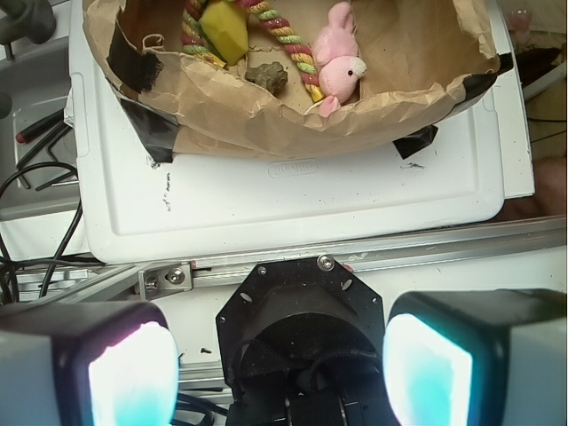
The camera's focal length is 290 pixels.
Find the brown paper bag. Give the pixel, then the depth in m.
(267, 116), 0.153 meters

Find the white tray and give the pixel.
(293, 196)

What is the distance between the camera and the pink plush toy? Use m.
about 0.250 meters

